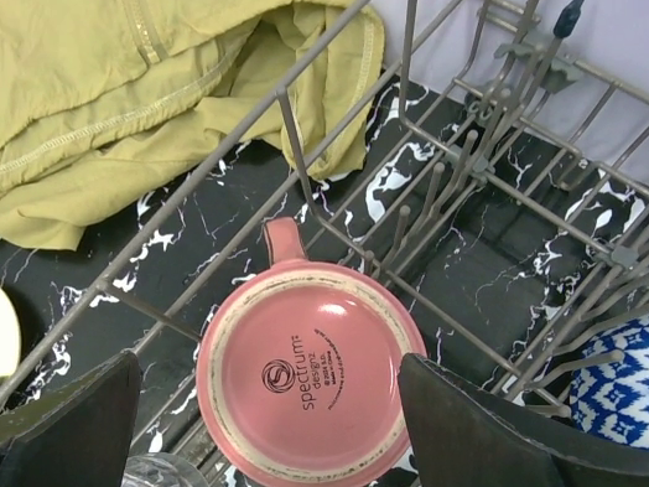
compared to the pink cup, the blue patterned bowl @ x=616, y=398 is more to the right in this shot.
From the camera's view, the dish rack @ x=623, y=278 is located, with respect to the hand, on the right.
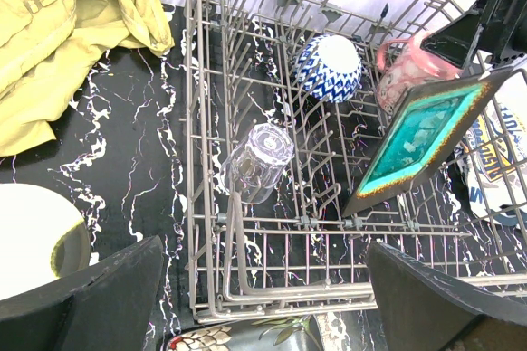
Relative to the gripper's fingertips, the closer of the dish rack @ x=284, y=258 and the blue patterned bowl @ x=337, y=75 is the dish rack.
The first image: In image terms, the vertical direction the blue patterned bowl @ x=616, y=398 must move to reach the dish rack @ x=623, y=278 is up.
